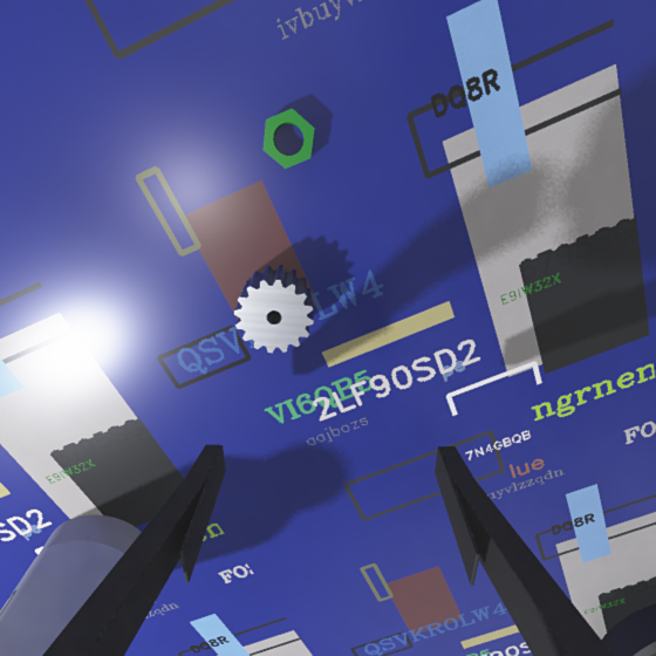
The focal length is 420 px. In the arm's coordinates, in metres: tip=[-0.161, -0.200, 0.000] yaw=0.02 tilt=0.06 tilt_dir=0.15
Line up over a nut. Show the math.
Nut: pixel (271, 137)
Spot straight below the gripper: (324, 395)
Gap right in the picture: about -0.018 m
Gap up in the picture: about 0.105 m
Picture right, in the arm's axes = (cos(yaw), sin(yaw)) = (cos(0.02), sin(0.02)) = (1.000, 0.020)
Picture up, in the arm's axes = (-sin(yaw), cos(yaw)) = (-0.020, 1.000)
Move = gap right * picture right + gap up * picture up = -0.018 * (1.000, 0.020) + 0.105 * (-0.020, 1.000) = (-0.020, 0.105) m
New position = tip + move = (-0.161, -0.200) + (-0.020, 0.105) = (-0.181, -0.095) m
Length of the move = sqrt((-0.020)^2 + 0.105^2) = 0.107 m
Lined up already (within 0.02 m)? 0.107 >= 0.02, so no
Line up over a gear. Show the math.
Gear: pixel (279, 300)
Spot straight below the gripper: (324, 395)
Gap right in the picture: about -0.017 m
Gap up in the picture: about 0.052 m
Picture right, in the arm's axes = (cos(yaw), sin(yaw)) = (cos(0.02), sin(0.02)) = (1.000, 0.020)
Picture up, in the arm's axes = (-sin(yaw), cos(yaw)) = (-0.020, 1.000)
Move = gap right * picture right + gap up * picture up = -0.017 * (1.000, 0.020) + 0.052 * (-0.020, 1.000) = (-0.018, 0.052) m
New position = tip + move = (-0.161, -0.200) + (-0.018, 0.052) = (-0.179, -0.148) m
Length of the move = sqrt((-0.018)^2 + 0.052^2) = 0.055 m
Lined up already (within 0.02 m)? 0.055 >= 0.02, so no
